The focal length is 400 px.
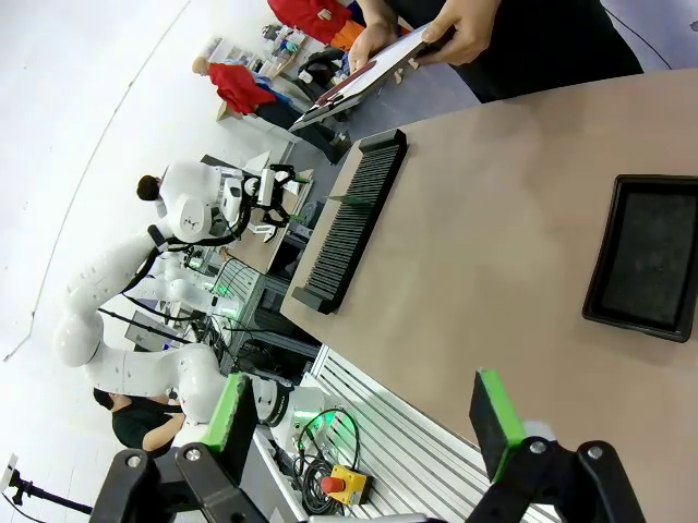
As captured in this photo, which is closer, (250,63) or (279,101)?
(279,101)

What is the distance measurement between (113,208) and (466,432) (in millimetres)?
5158

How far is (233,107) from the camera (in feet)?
10.819

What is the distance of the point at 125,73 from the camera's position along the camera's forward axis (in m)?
4.023

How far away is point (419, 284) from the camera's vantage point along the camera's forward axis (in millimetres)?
703

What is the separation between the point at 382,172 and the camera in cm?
93.6

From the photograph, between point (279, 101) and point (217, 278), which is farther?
point (279, 101)

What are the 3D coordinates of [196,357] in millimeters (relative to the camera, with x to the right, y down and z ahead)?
(-374, 215, 890)

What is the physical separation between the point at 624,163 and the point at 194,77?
17.387 feet

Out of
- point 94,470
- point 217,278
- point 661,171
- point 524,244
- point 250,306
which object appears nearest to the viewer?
point 661,171

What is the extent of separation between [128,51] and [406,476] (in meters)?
5.462

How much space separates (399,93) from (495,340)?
10.738ft

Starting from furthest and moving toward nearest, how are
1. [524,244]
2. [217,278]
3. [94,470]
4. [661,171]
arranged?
1. [94,470]
2. [217,278]
3. [524,244]
4. [661,171]

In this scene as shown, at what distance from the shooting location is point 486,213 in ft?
2.059

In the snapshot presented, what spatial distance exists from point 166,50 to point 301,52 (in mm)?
1828

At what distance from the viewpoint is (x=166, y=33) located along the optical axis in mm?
4113

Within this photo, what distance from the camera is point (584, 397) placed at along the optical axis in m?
0.376

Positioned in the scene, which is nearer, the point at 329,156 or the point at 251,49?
the point at 329,156

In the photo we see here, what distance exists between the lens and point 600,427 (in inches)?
13.48

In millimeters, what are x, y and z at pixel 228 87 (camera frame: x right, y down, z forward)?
(-1080, -1609, 3107)

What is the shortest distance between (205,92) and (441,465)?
17.148 feet

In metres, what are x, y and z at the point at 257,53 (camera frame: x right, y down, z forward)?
(-1.276, -2.970, 4.749)

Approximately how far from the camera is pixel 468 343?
0.557 m
